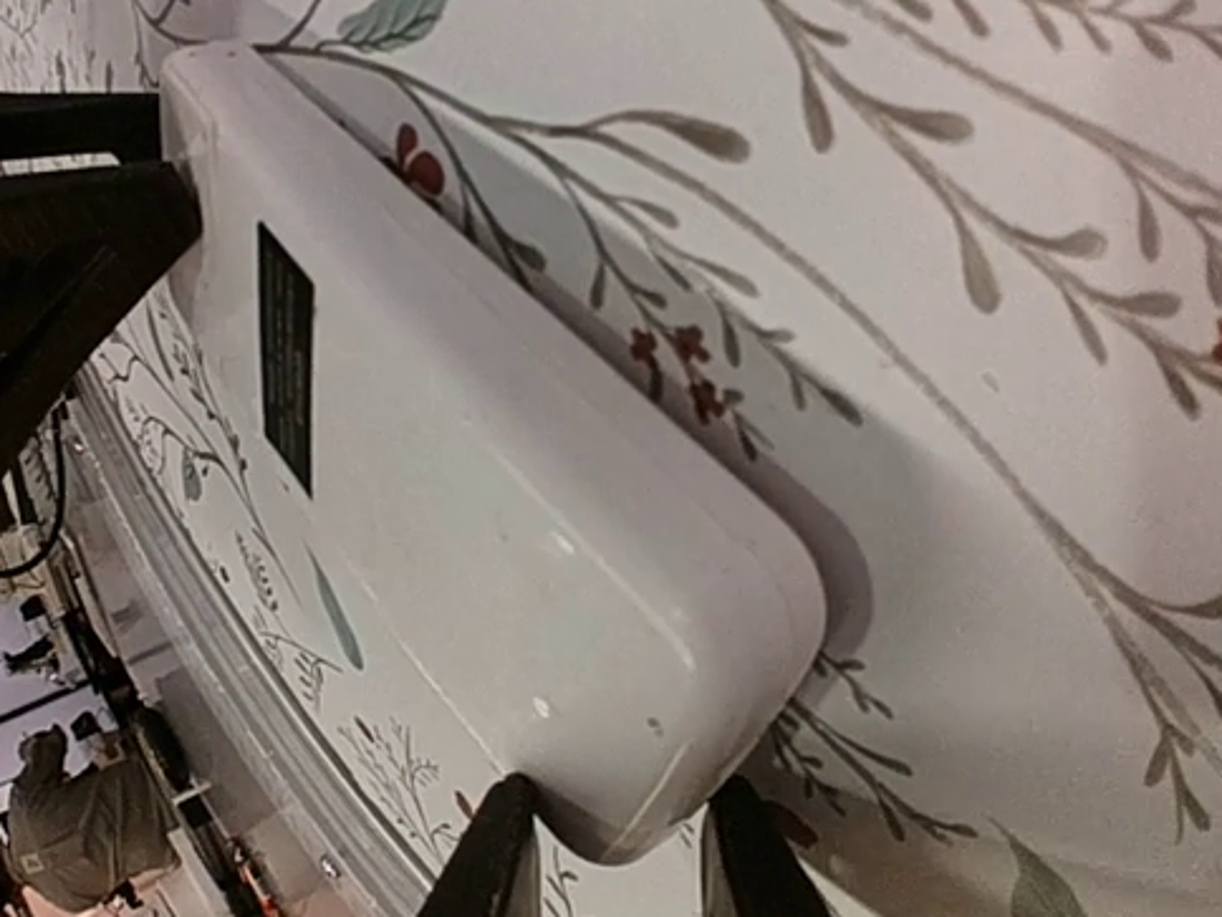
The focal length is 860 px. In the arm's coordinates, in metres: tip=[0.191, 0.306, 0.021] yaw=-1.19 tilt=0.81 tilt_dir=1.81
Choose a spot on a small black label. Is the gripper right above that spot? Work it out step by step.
Small black label: pixel (286, 286)
Going straight down, the gripper lands at: (618, 814)
Error right in the image: about -0.048 m
Error up in the image: about 0.057 m
Image right, in the arm's axes = (cos(yaw), sin(yaw)) = (cos(-1.19), sin(-1.19)) = (0.372, -0.928)
Image up, in the arm's axes = (-sin(yaw), cos(yaw)) = (0.928, 0.372)
Move = error right * image right + error up * image up = -0.048 * (0.372, -0.928) + 0.057 * (0.928, 0.372) = (0.035, 0.066) m
Target = tip + move = (0.191, 0.306) + (0.035, 0.066) = (0.226, 0.372) m
Length of the move = sqrt(0.035^2 + 0.066^2) = 0.075 m
Lined up (within 0.02 m)? 0.075 >= 0.02, so no
